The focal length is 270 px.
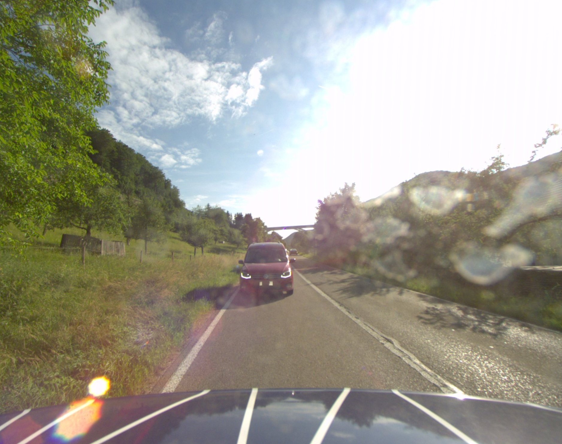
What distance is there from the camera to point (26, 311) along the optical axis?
4.61m

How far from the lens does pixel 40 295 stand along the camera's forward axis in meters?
5.03

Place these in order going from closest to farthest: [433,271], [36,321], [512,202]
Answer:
[36,321] → [433,271] → [512,202]

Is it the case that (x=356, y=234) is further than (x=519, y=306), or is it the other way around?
(x=356, y=234)

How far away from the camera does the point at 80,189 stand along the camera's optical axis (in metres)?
8.01

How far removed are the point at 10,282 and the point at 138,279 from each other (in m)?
3.34

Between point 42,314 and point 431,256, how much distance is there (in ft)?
50.9

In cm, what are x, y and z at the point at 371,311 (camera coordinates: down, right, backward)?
(228, 227, -692)

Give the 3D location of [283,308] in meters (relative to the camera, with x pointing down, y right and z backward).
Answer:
(2.41, 0.05, -7.41)

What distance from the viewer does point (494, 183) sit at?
16486 millimetres

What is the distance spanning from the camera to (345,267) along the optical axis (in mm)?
19087

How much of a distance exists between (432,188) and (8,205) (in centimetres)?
2316

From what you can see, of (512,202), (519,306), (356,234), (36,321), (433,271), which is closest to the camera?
(36,321)

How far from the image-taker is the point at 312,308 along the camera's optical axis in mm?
7358

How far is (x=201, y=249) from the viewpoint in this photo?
162 ft

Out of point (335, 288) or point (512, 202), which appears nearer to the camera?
point (335, 288)

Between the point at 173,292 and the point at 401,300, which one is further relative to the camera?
the point at 401,300

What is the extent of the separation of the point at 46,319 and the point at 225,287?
7.01m

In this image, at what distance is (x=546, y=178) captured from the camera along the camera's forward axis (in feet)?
26.7

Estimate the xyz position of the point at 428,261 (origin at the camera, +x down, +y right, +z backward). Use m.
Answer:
(2.05, 7.39, -14.42)

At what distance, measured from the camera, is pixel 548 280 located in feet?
29.7

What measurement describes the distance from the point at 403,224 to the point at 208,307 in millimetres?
12568

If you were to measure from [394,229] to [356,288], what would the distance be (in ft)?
22.6
